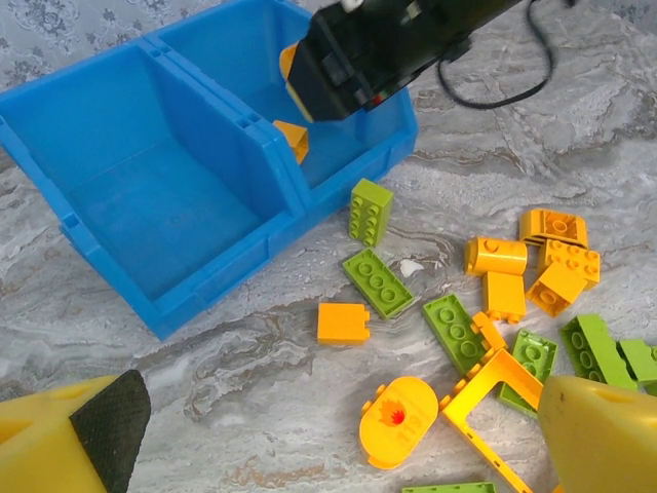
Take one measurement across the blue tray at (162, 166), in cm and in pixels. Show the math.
True span ≈ 24.6 cm
Opposite edges: (141, 38), (294, 241)
Span in pixels = √((294 - 141)² + (241 - 38)²) = 254 px
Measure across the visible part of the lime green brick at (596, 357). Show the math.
True span ≈ 3.5 cm
Opposite edges: (575, 369), (615, 348)
Span in pixels = √((615 - 575)² + (369 - 348)²) = 45 px
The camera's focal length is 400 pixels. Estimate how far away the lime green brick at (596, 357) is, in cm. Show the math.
Depth = focal length · true span / span in pixels = 400 · 3.5 / 45 = 31.1 cm
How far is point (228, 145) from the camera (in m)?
0.35
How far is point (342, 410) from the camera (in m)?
0.31
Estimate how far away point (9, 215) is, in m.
0.41
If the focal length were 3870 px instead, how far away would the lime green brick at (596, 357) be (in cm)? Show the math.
Depth = focal length · true span / span in pixels = 3870 · 3.5 / 45 = 301.0 cm
